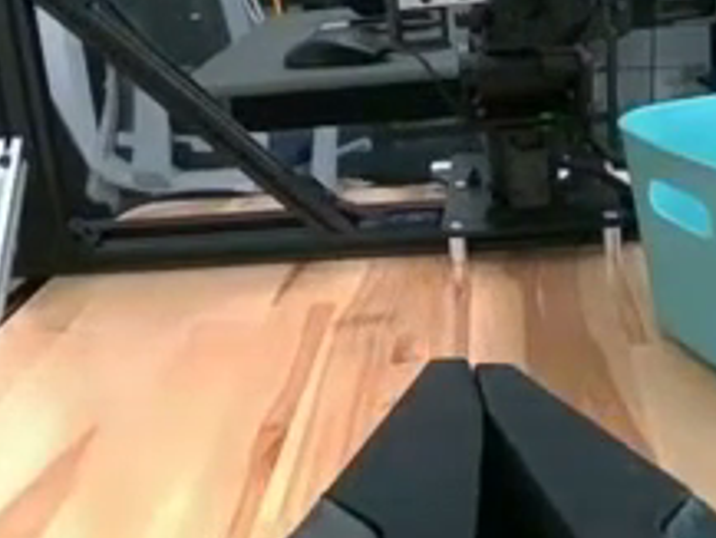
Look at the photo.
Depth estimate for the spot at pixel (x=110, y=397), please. From where the picture was taken, the spot at pixel (x=110, y=397) is about 0.599m away.
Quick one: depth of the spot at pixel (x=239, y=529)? In camera coordinates, the spot at pixel (x=239, y=529) has a depth of 0.461m.
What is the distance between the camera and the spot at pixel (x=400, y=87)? In camera coordinates, the spot at pixel (x=400, y=87) has a depth of 1.131m.
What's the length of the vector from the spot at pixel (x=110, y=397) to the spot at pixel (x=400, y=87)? The distance separating the spot at pixel (x=110, y=397) and the spot at pixel (x=400, y=87) is roughly 0.621m.
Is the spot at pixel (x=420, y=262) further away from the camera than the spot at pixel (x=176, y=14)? Nope.
